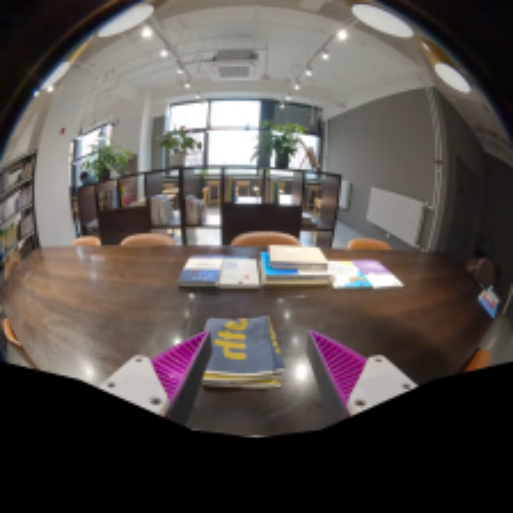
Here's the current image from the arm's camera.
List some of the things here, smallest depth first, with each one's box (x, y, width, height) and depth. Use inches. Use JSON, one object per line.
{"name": "book", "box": [202, 316, 82, 73], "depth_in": 16.7}
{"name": "book", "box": [261, 252, 69, 32], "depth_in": 28.8}
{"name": "book", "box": [179, 256, 43, 30], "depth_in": 29.8}
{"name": "book", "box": [218, 259, 43, 30], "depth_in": 30.9}
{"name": "book", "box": [268, 245, 59, 25], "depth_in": 31.2}
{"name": "book", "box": [327, 261, 46, 28], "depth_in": 32.5}
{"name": "book", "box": [353, 259, 50, 30], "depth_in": 32.6}
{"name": "orange chair", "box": [121, 234, 53, 13], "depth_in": 42.5}
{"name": "orange chair", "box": [231, 231, 71, 16], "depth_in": 44.8}
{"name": "orange chair", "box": [348, 238, 44, 12], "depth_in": 46.9}
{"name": "green potted plant", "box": [82, 142, 51, 39], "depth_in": 57.6}
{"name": "green potted plant", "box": [252, 119, 53, 50], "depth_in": 62.6}
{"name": "green potted plant", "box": [160, 126, 42, 41], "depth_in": 66.5}
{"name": "white radiator", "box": [366, 188, 60, 59], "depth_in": 99.1}

